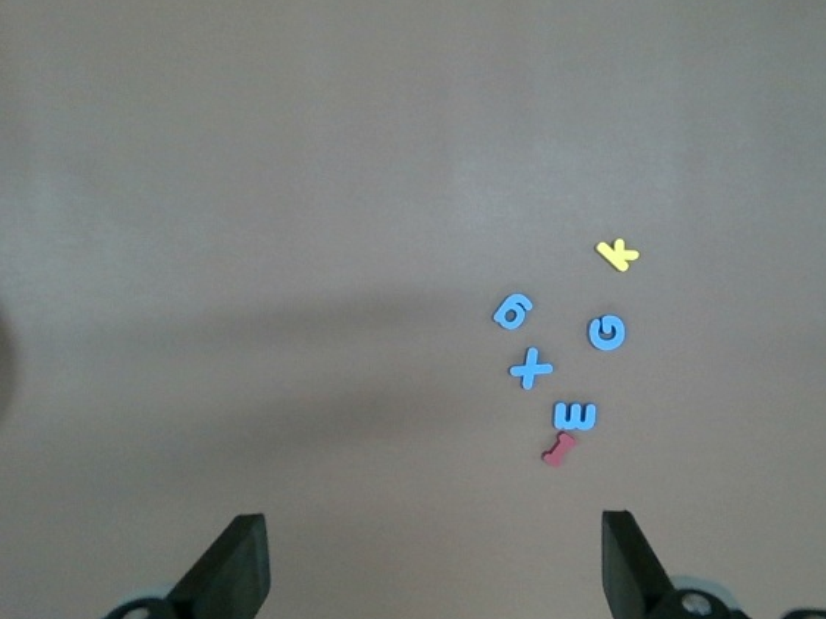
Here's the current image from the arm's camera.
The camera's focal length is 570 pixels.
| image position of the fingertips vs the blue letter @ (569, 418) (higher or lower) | lower |
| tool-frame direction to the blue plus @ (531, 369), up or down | down |
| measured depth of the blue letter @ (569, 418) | 517 millimeters |
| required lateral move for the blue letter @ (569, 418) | right |
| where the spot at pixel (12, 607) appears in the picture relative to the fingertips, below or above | below |
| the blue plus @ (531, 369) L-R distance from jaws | right: 66 millimeters |
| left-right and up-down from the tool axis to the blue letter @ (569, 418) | right: 101 millimeters; down: 76 millimeters |
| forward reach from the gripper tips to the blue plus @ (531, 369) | 345 millimeters |
